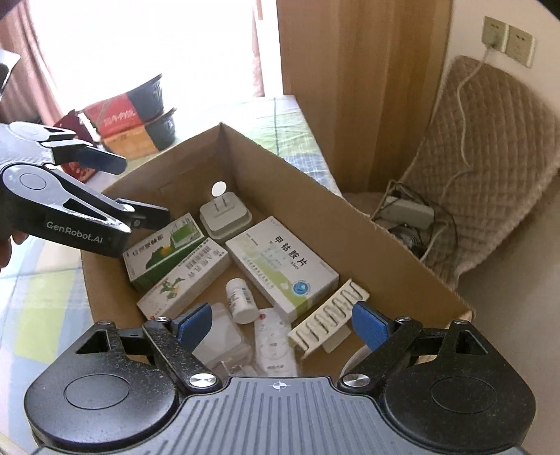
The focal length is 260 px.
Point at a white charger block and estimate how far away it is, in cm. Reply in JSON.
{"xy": [224, 217], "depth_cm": 34.1}
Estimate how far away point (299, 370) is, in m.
0.236
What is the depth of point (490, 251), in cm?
45.3
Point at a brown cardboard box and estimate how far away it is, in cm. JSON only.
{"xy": [177, 180], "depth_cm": 31.4}
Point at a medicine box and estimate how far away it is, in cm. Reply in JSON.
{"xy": [170, 297], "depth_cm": 27.8}
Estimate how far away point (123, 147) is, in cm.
46.1
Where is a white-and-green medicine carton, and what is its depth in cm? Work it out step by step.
Pixel: (290, 275)
Opposite edges: (257, 286), (305, 245)
Size in the image = √((305 - 257)² + (286 - 245)²) = 63 px
True size ≈ 7.2 cm
Distance from the camera = focal length × true size / size in the image = 260 × 7.2 / 63 = 29.7 cm
